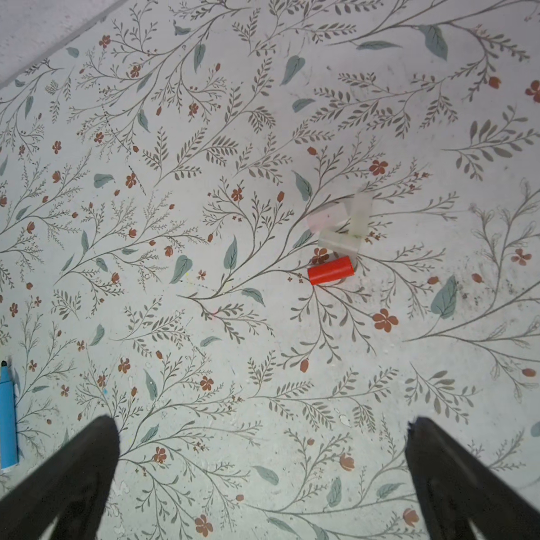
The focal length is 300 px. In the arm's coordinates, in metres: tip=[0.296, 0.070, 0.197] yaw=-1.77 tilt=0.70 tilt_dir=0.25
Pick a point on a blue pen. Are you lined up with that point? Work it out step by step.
Blue pen: at (4, 389)
Spot straight below the gripper: (334, 354)
Offset right in the picture ≈ -0.410 m
Offset up in the picture ≈ -0.052 m
Picture right, in the arm's axes = (cos(yaw), sin(yaw)) = (cos(-1.77), sin(-1.77)) = (-0.198, -0.980)
Picture up, in the arm's axes = (-sin(yaw), cos(yaw)) = (0.980, -0.198)
Move = offset right × picture right + offset up × picture up = -0.410 × (-0.198, -0.980) + (-0.052) × (0.980, -0.198) = (0.030, 0.412) m
Target = tip + move = (0.296, 0.070) + (0.030, 0.412) = (0.326, 0.482) m
Length of the move = √(0.030² + 0.412²) = 0.413 m
Lined up (within 0.02 m)? 0.413 ≥ 0.02, so no
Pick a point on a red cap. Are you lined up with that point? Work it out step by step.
Red cap: at (337, 268)
Spot straight below the gripper: (334, 354)
Offset right in the picture ≈ 0.007 m
Offset up in the picture ≈ 0.070 m
Picture right, in the arm's axes = (cos(yaw), sin(yaw)) = (cos(-1.77), sin(-1.77)) = (-0.198, -0.980)
Picture up, in the arm's axes = (-sin(yaw), cos(yaw)) = (0.980, -0.198)
Move = offset right × picture right + offset up × picture up = 0.007 × (-0.198, -0.980) + 0.070 × (0.980, -0.198) = (0.067, -0.021) m
Target = tip + move = (0.296, 0.070) + (0.067, -0.021) = (0.363, 0.049) m
Length of the move = √(0.067² + (-0.021)²) = 0.070 m
Lined up (within 0.02 m)? 0.070 ≥ 0.02, so no
